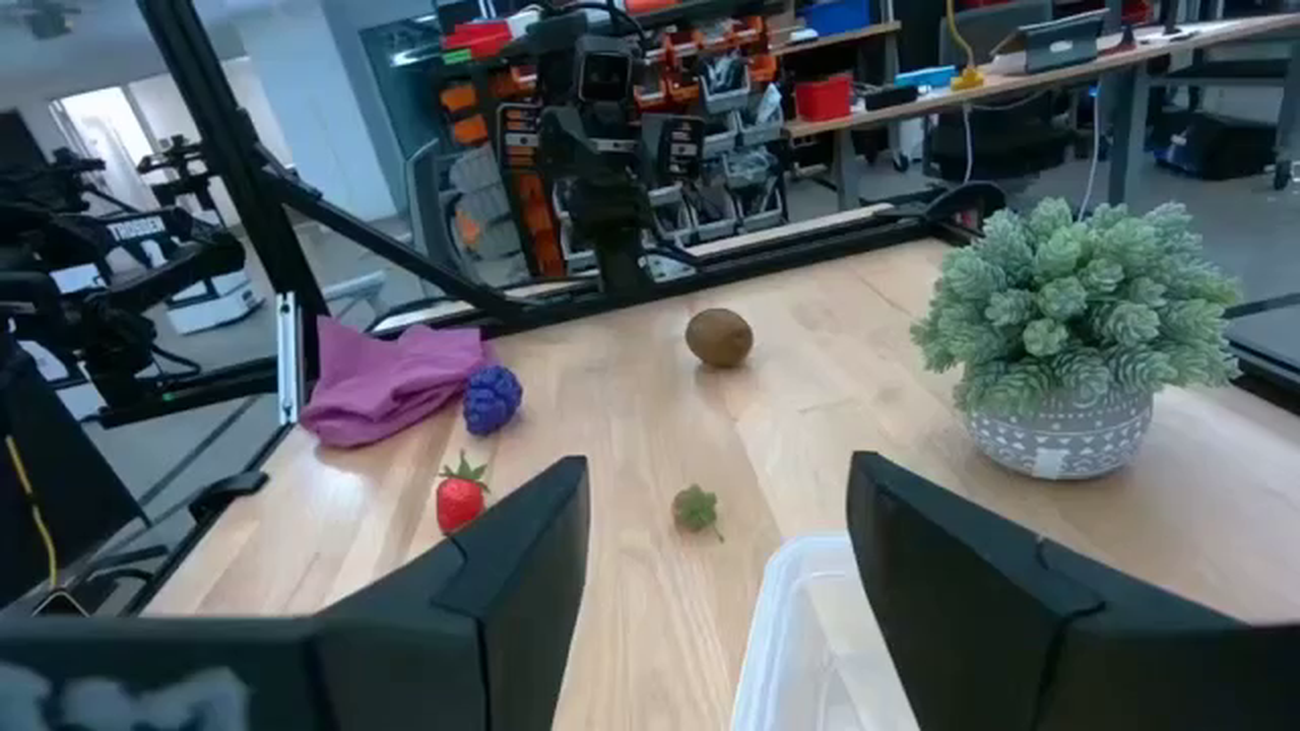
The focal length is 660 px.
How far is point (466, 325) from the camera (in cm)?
77.8
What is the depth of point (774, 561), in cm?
27.9
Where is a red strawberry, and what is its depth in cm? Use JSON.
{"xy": [462, 488], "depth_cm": 44.3}
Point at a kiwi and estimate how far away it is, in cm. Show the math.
Location: (720, 336)
Endpoints: (687, 338), (752, 338)
Size in pixels = 752 - 687 = 65 px
Real size ~ 5.5 cm
Distance = focal length * real size / size in pixels = 660 * 5.5 / 65 = 55.8 cm
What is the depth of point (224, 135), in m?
0.654
